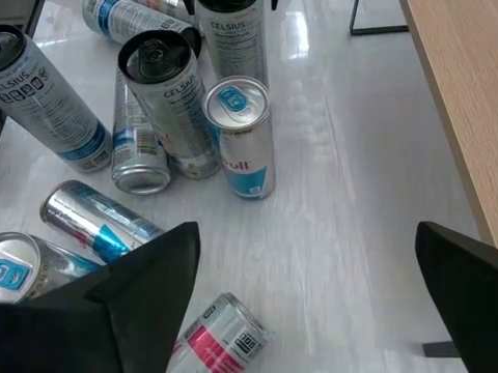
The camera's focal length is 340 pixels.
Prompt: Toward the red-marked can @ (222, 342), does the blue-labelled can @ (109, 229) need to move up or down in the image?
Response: Down

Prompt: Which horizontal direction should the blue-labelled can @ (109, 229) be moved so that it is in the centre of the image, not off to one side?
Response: Right

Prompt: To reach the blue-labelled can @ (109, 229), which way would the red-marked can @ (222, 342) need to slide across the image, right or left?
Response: Left

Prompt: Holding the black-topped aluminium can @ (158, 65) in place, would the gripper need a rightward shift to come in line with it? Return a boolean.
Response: False

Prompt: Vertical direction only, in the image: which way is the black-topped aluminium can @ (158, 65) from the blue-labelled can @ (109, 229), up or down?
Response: Up

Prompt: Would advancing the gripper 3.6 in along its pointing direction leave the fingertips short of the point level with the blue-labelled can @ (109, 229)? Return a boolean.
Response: True

